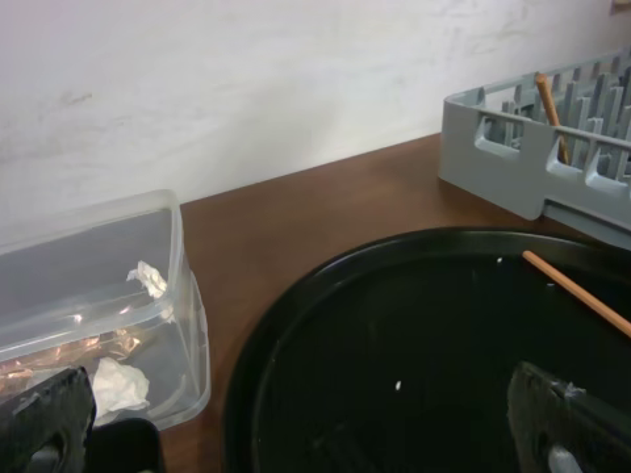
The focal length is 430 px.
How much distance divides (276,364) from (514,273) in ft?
0.737

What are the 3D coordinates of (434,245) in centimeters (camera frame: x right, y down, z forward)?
(11.5, 0.8, 41.9)

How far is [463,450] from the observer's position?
25.4 centimetres

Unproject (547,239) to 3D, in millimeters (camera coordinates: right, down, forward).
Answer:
(211, 3, 393)

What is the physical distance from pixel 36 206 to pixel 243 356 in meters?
0.404

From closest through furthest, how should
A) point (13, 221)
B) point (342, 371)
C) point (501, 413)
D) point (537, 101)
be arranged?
point (501, 413)
point (342, 371)
point (13, 221)
point (537, 101)

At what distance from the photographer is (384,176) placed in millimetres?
606

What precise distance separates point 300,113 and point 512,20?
0.386m

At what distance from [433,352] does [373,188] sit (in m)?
0.298

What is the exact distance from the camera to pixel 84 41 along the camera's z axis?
1.598 ft

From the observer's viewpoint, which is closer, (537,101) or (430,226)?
(430,226)

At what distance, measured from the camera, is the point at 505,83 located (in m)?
0.556

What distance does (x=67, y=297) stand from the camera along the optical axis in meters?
0.409

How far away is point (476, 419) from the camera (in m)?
0.269

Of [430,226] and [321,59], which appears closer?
[430,226]

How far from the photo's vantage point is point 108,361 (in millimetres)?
293

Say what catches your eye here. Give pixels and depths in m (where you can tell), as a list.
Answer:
- tub [166,263]
- rack [513,132]: 0.460 m

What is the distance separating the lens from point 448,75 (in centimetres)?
69.2
